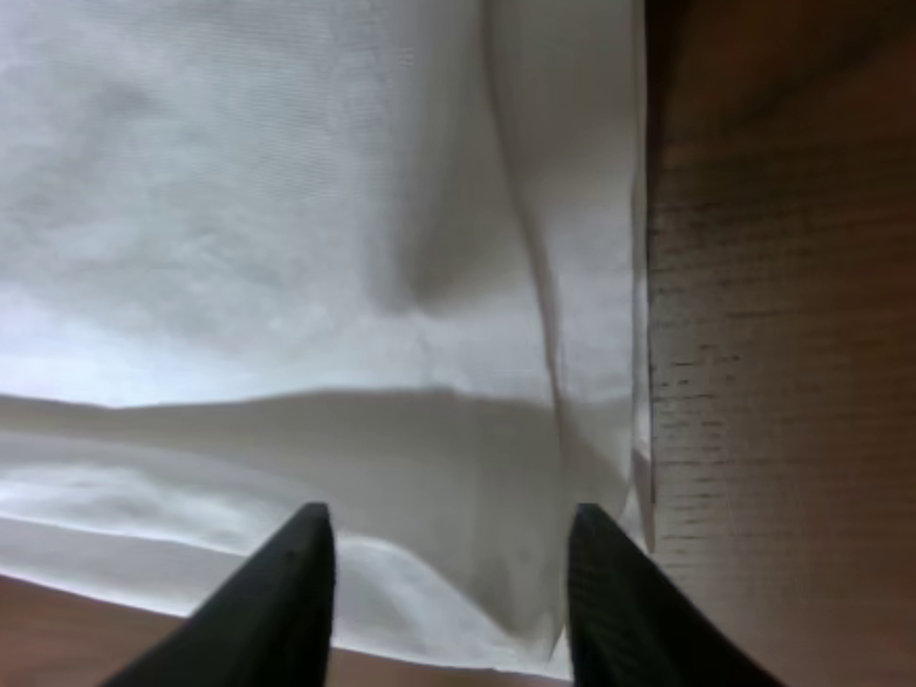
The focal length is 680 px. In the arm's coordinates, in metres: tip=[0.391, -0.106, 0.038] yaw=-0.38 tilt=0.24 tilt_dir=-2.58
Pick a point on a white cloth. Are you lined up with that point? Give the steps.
White cloth: at (215, 174)
Going straight down, the gripper lands at: (490, 332)
Error right in the picture ≈ -0.053 m
Error up in the picture ≈ 0.030 m
Picture right, in the arm's axes = (cos(yaw), sin(yaw)) = (cos(-0.38), sin(-0.38)) = (0.929, -0.371)
Picture up, in the arm's axes = (-sin(yaw), cos(yaw)) = (0.371, 0.929)
Move = error right · picture right + error up · picture up = -0.053 · (0.929, -0.371) + 0.030 · (0.371, 0.929) = (-0.038, 0.048) m
Goal = tip + move = (0.391, -0.106) + (-0.038, 0.048) = (0.353, -0.058) m
Length of the move = √((-0.038)² + 0.048²) = 0.061 m
Lined up (within 0.02 m)? 0.061 ≥ 0.02, so no
